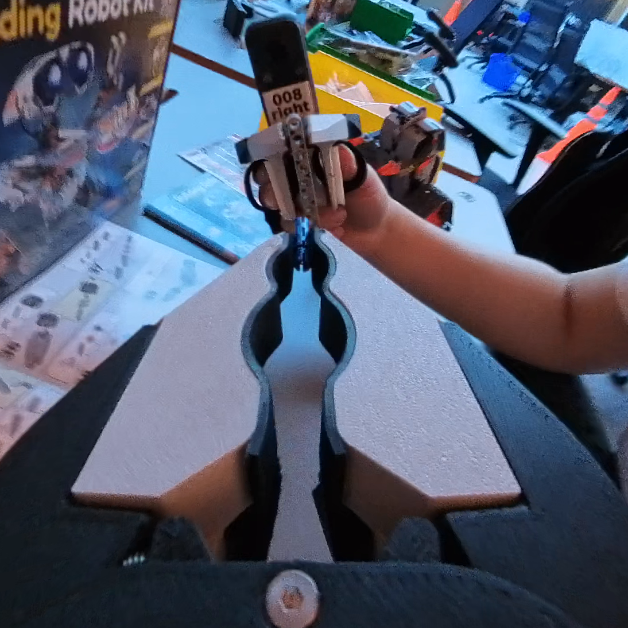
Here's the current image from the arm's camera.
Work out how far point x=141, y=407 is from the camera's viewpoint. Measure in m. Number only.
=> 0.079
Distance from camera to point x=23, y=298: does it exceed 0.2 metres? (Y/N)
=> Y
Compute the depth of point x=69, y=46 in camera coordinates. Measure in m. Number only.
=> 0.258
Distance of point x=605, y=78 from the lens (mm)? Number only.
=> 3705
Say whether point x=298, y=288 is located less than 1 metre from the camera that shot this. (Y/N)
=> Y
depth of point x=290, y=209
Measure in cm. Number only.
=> 29.1
